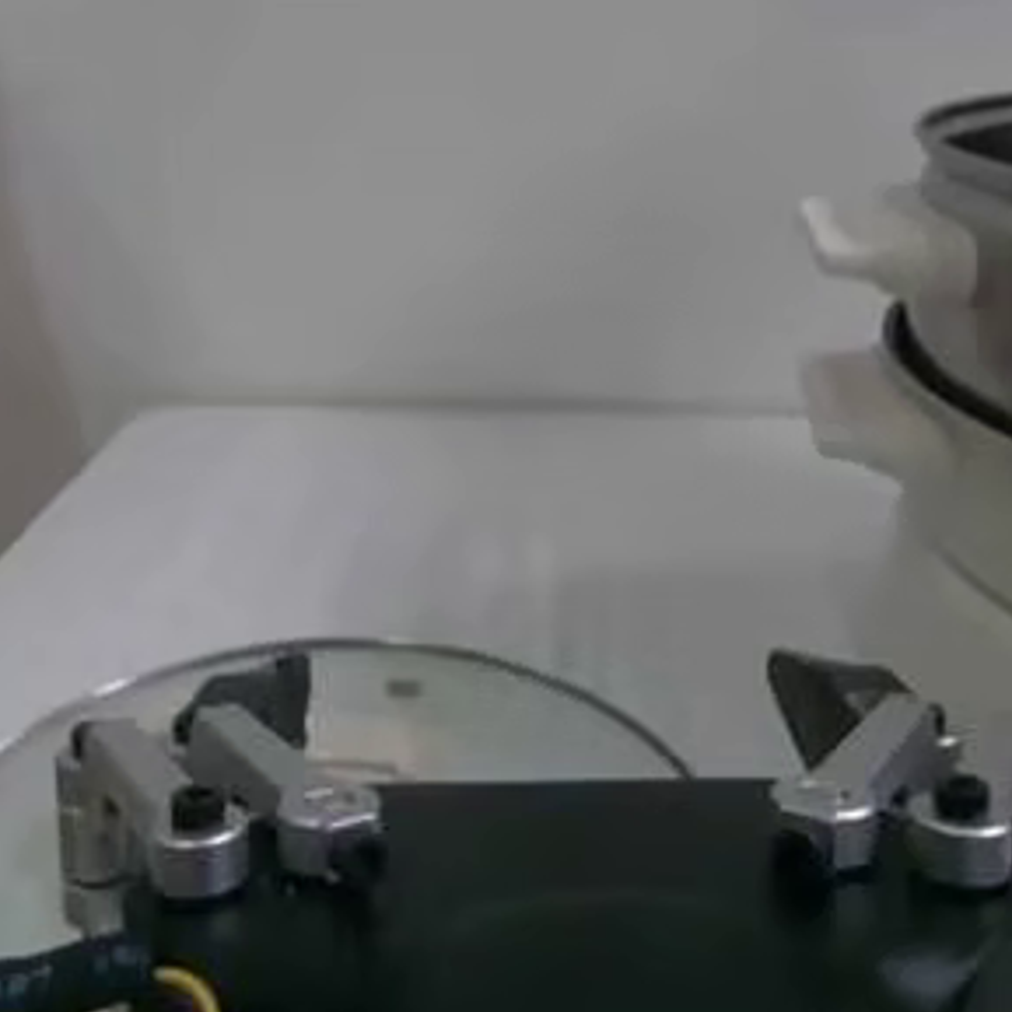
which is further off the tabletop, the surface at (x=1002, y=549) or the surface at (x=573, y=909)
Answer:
The surface at (x=573, y=909)
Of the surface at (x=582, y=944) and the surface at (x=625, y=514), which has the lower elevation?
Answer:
The surface at (x=625, y=514)
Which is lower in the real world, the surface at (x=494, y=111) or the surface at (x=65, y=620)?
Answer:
The surface at (x=65, y=620)
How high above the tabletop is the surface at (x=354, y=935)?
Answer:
Roughly 18.3cm
